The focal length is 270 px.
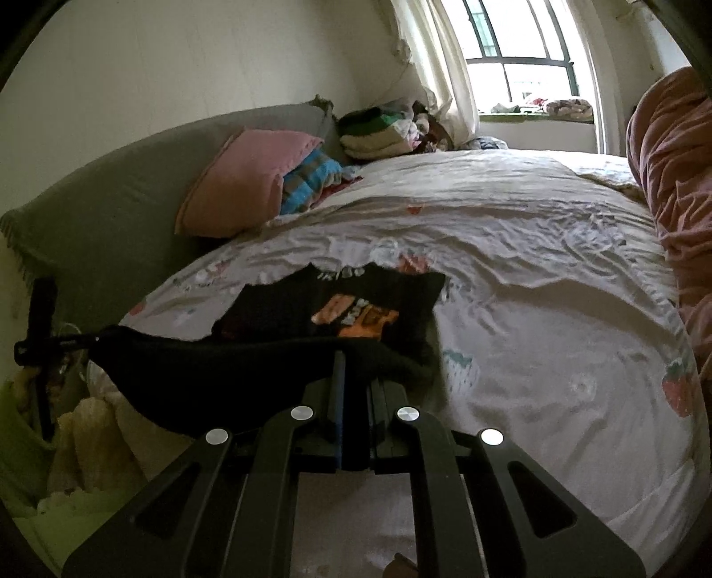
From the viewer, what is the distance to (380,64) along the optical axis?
6.775 feet

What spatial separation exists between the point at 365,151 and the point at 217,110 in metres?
1.08

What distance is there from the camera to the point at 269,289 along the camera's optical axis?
548 millimetres

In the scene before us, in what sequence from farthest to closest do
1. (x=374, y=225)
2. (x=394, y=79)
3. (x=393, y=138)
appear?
(x=394, y=79), (x=393, y=138), (x=374, y=225)

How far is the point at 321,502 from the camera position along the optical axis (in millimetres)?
185

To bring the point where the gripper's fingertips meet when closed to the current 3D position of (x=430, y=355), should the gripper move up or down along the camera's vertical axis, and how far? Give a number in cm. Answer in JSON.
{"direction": "down", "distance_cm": 3.5}

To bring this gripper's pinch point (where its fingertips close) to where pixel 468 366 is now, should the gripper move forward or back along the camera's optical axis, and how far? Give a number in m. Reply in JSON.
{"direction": "forward", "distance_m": 0.143}

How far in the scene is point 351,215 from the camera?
0.78 m

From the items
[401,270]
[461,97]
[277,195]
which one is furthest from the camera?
[461,97]

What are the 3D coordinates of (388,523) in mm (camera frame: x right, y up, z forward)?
(27, -182, 157)

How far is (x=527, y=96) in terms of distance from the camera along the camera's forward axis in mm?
2007

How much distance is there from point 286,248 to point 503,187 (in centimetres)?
70.7

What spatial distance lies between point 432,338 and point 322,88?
2520 millimetres

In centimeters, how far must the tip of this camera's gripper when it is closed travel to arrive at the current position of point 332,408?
5.4

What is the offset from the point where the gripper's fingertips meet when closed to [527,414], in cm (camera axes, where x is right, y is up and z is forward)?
(15.9, -7.6, 6.7)

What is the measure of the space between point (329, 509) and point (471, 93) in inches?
110.54

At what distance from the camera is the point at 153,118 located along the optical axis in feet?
2.90

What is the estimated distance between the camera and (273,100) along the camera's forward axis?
5.045 feet

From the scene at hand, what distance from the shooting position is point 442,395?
0.24m

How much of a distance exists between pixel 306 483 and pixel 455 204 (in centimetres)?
68.2

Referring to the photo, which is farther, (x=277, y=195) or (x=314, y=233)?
(x=277, y=195)

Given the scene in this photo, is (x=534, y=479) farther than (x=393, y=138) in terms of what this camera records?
No

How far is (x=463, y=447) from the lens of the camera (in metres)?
0.07

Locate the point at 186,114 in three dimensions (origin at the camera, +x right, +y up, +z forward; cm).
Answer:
(-91.3, 97.3, 104.0)

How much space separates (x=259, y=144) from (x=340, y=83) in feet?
6.07

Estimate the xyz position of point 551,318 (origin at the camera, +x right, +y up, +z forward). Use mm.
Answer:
(255, -33, 286)

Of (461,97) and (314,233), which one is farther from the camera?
(461,97)
